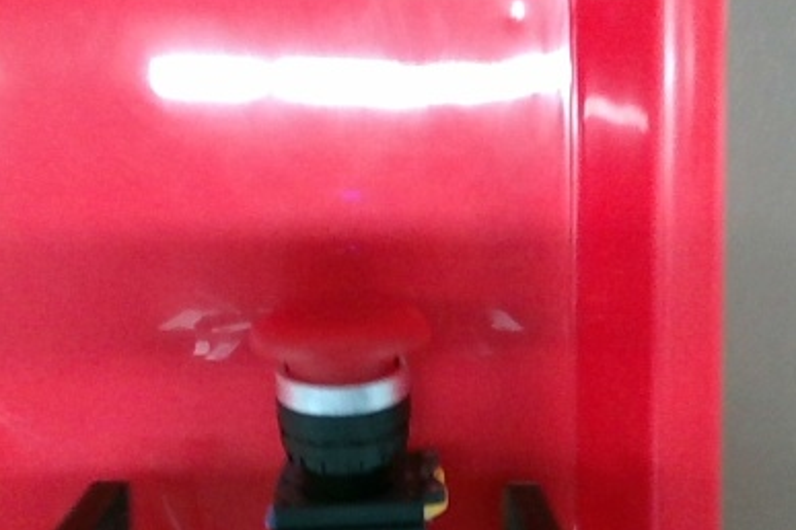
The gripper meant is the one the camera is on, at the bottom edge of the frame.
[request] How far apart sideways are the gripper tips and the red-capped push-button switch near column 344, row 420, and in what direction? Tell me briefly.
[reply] Probably 0.6 centimeters to the right.
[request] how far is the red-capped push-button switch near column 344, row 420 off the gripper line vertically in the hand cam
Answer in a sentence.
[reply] Moving 2.0 centimeters up aligns it.
